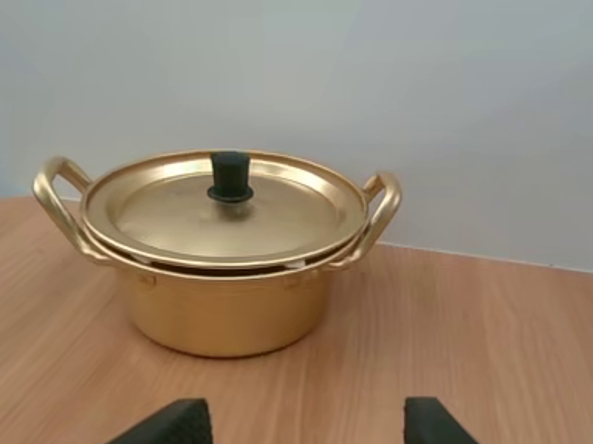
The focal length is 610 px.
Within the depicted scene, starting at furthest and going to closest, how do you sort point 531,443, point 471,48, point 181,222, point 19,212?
1. point 19,212
2. point 471,48
3. point 181,222
4. point 531,443

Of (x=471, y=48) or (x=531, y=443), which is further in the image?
(x=471, y=48)

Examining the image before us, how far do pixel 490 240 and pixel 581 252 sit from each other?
7.5 centimetres

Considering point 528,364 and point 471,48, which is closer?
point 528,364

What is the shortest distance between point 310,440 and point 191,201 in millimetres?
156

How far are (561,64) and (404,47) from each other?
11.0cm

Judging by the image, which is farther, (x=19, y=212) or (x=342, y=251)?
(x=19, y=212)

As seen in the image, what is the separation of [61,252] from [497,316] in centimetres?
31.7

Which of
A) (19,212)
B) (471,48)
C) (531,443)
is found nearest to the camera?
(531,443)

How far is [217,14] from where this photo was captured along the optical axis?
44.7cm

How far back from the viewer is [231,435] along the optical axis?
0.30 metres

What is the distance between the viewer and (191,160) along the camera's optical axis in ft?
1.40

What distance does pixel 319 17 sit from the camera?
0.43 meters

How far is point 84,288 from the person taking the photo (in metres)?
0.42

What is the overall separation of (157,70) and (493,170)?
0.26 meters

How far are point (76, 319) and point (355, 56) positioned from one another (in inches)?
10.12

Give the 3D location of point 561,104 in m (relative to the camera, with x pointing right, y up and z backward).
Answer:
(0.191, 0.085, -0.421)

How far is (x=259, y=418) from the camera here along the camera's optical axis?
1.024ft

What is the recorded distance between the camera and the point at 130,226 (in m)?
0.35

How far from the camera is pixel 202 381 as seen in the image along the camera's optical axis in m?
0.34

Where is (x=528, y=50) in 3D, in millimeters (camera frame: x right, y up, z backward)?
(161, 120, -411)

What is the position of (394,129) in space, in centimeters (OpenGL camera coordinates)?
(7.4, 6.9, -45.5)

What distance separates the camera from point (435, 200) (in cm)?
47.1
